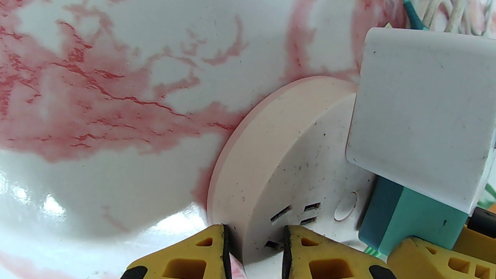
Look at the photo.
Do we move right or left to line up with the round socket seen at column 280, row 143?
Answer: right
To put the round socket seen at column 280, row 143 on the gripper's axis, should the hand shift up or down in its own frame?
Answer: up
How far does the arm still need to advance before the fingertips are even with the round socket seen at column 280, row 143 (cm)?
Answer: 0.6 cm
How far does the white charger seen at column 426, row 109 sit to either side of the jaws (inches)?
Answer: right: 1.9 in
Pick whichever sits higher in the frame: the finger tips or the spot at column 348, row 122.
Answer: the spot at column 348, row 122
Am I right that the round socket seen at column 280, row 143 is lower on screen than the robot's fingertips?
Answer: no
